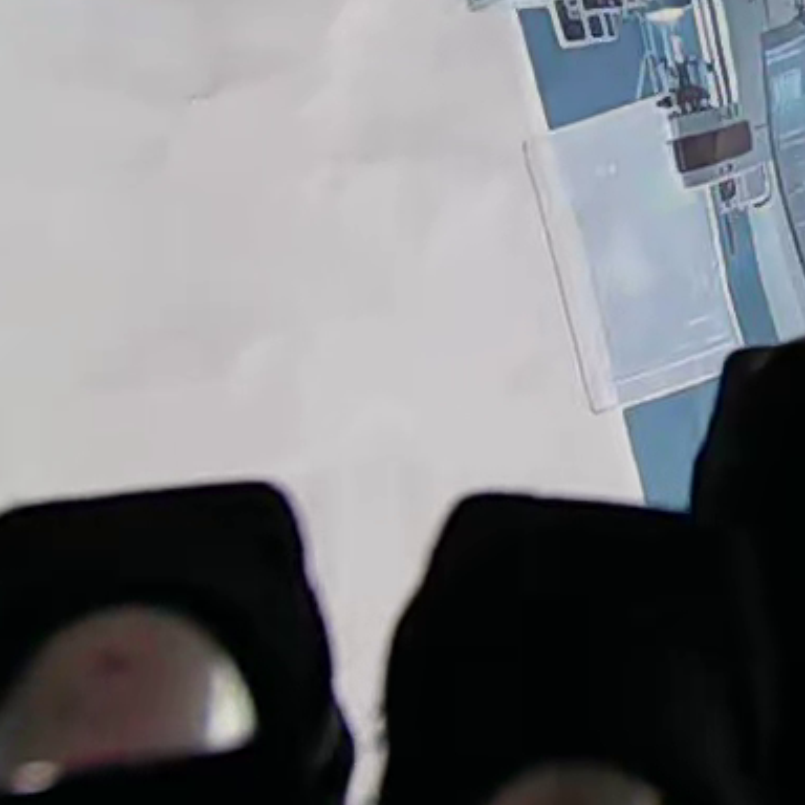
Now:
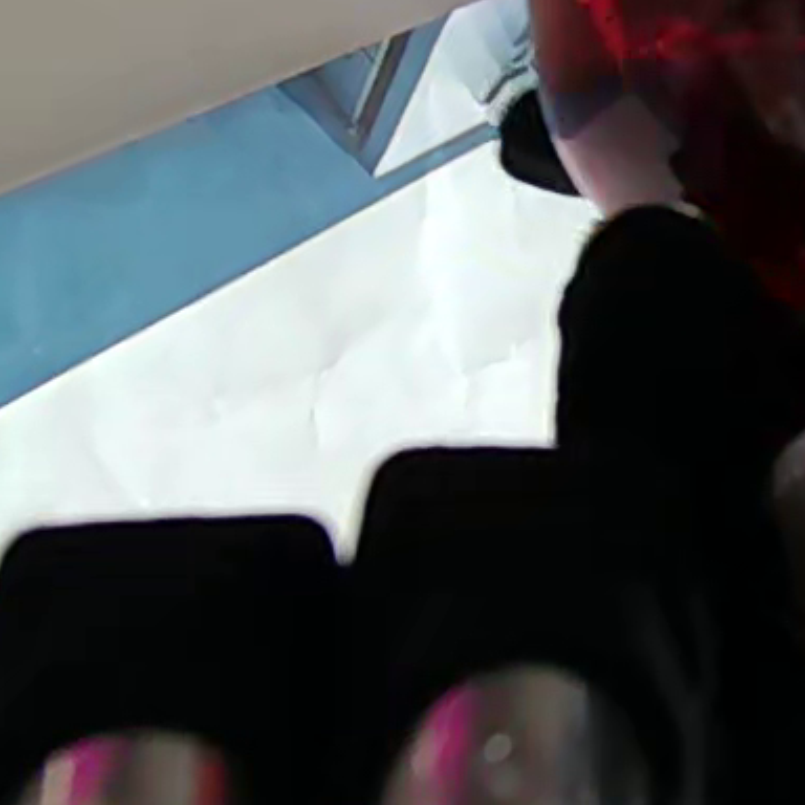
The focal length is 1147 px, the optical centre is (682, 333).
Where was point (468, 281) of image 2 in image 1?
[370, 77]
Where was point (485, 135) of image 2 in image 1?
out of view
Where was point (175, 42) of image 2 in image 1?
out of view
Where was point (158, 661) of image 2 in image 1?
on the gripper
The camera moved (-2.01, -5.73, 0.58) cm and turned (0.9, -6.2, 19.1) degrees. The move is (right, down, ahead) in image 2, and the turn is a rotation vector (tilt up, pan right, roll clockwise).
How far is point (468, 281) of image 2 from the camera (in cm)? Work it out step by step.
In image 1: (370, 77)
Lens distortion: small
With the camera's turn undone = (370, 77) rotated by (-0.9, 6.2, -19.1) degrees = (437, 195)
Parallax in y = 195 - 281 = -86 px
Pixels from centre = 195 - 333 = -138 px
Depth = (focal length * move down - pixels from centre * move ahead) / parallax = (1147 * (-5.73) - (-138) * 0.58) / (-86) = (-6572.31 - (-80.04)) / (-86) = -6492.27 / (-86) = 75.5 cm
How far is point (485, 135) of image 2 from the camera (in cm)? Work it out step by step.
In image 1: out of view, so can't triangulate
Depth by eye: about 79.8 cm
